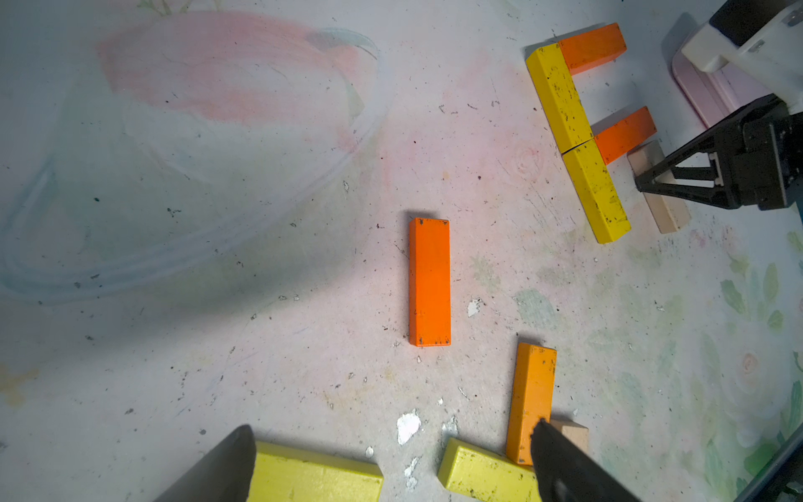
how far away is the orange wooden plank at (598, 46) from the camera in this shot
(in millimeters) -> Along the camera's viewing axis, the orange wooden plank at (598, 46) is 271mm out.
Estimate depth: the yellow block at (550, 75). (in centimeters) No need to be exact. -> The z-distance from the camera to the yellow block at (550, 75) is 25cm.
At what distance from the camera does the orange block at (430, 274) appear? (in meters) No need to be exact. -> The orange block at (430, 274) sits 0.21m from the camera.
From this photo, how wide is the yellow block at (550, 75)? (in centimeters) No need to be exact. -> The yellow block at (550, 75) is roughly 3cm across.
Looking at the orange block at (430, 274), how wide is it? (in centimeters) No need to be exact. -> The estimated width of the orange block at (430, 274) is 3cm.
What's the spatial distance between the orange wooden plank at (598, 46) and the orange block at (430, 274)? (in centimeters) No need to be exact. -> Straight-line distance, the orange wooden plank at (598, 46) to the orange block at (430, 274): 27cm.
